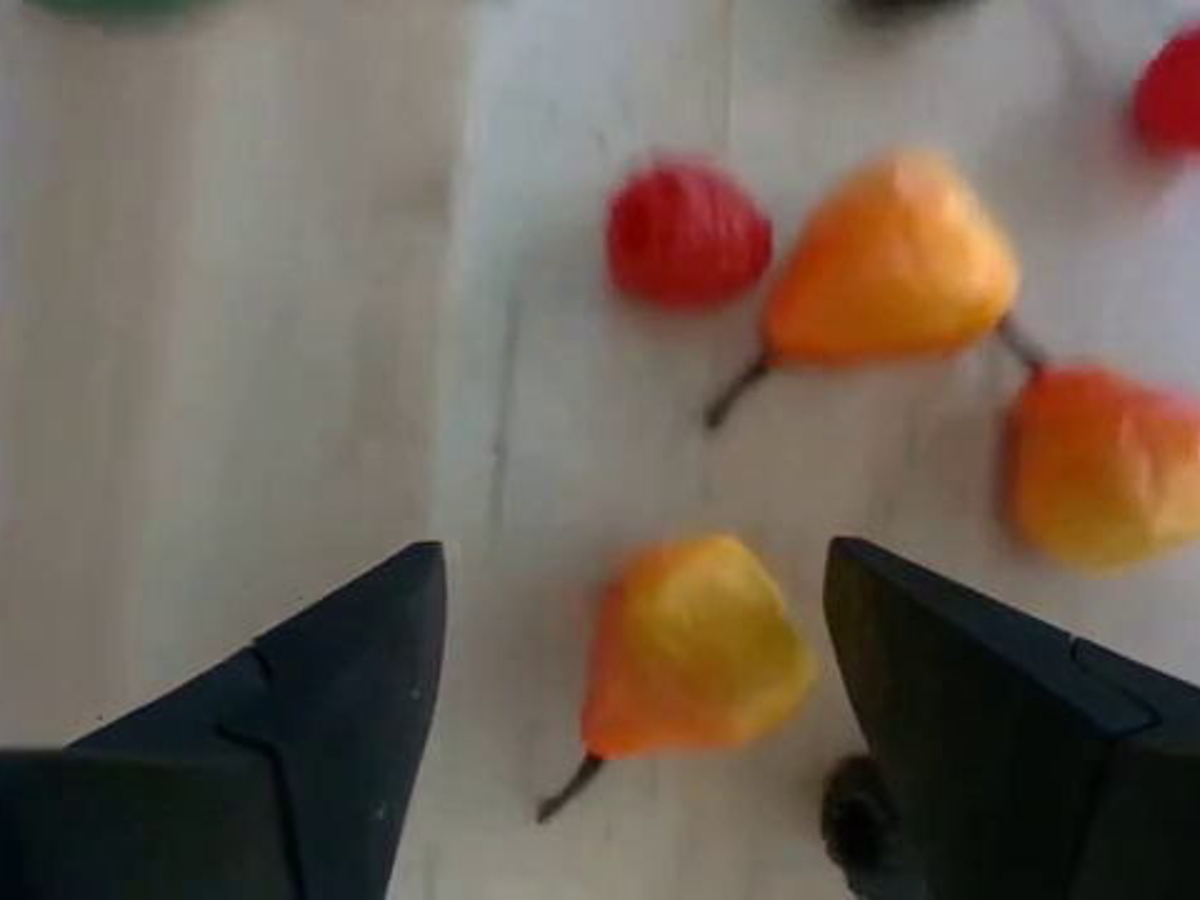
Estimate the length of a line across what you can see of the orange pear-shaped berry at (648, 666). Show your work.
Real span ≈ 2.4 cm
Endpoints: (614, 578), (680, 748)
Apparent span = √((680 − 614)² + (748 − 578)²) = 182 px
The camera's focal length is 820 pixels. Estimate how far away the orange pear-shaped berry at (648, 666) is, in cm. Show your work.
Distance from the camera = focal length × real span / apparent span = 820 × 2.4 / 182 = 10.8 cm
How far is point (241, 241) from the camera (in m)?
0.132
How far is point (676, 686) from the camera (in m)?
0.104
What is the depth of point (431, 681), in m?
0.098
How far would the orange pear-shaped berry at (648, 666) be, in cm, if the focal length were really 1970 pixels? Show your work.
Distance from the camera = focal length × real span / apparent span = 1970 × 2.4 / 182 = 26.0 cm
